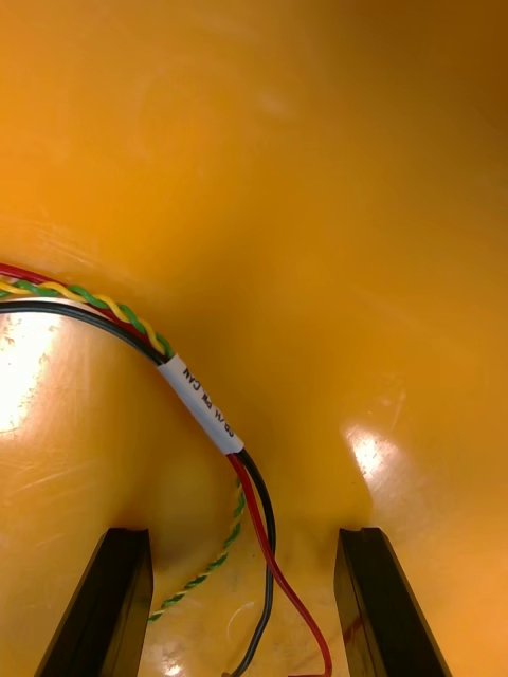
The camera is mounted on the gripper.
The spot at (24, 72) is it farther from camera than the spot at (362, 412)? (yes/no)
no
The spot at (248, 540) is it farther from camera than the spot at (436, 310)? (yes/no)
yes
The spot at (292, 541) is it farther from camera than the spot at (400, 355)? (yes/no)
yes
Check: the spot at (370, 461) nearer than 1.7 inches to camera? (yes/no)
no
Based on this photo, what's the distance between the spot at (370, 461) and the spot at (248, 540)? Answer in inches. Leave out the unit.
1.5
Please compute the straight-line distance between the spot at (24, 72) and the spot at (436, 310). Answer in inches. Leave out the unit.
3.2
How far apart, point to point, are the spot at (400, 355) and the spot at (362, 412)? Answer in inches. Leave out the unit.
0.6
